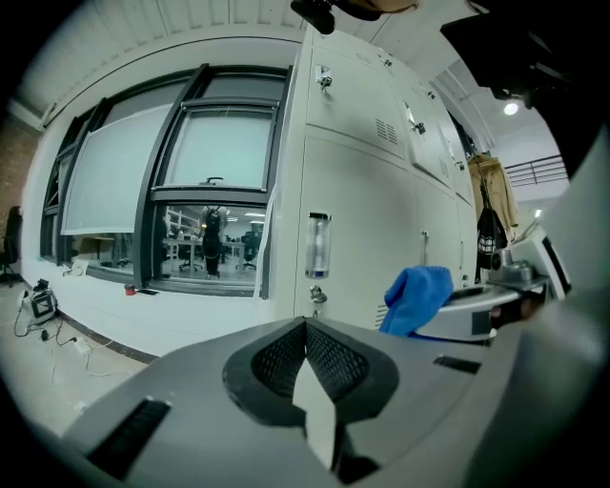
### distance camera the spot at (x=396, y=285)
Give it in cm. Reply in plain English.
Somewhere near 11.2 cm.

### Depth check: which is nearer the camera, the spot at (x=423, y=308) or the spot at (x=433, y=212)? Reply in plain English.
That's the spot at (x=423, y=308).

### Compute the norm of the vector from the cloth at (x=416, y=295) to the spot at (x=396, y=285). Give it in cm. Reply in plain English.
It comes to 2.1 cm.

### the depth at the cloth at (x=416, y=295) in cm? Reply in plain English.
Somewhere near 9.4 cm.

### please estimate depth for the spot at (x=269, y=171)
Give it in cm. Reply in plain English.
Depth: 88.3 cm.

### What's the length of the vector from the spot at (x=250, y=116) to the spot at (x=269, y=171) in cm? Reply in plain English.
It's about 63.8 cm.

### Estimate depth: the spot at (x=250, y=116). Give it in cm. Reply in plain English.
93.2 cm from the camera.

